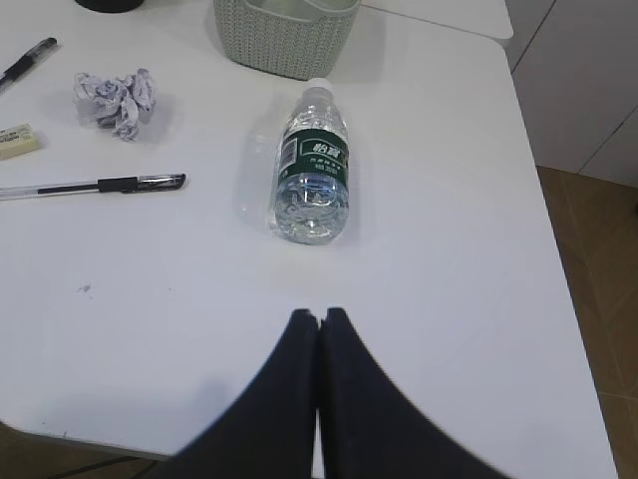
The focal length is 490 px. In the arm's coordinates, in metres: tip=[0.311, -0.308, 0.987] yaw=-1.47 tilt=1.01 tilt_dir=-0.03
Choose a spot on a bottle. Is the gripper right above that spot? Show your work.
Bottle: pixel (314, 165)
Spot straight below the gripper: (238, 452)
Gap right in the image ≈ 0.042 m
Gap up in the image ≈ 0.204 m
Image right, in the arm's axes = (cos(yaw), sin(yaw)) = (cos(-1.47), sin(-1.47)) = (0.101, -0.995)
Image up, in the arm's axes = (-sin(yaw), cos(yaw)) = (0.995, 0.101)
Move = gap right × image right + gap up × image up = 0.042 × (0.101, -0.995) + 0.204 × (0.995, 0.101) = (0.207, -0.021) m
New position = tip + move = (0.311, -0.308) + (0.207, -0.021) = (0.518, -0.329) m
Distance to move = √(0.207² + (-0.021)²) = 0.208 m
Lined up (within 0.02 m)? 0.208 ≥ 0.02, so no
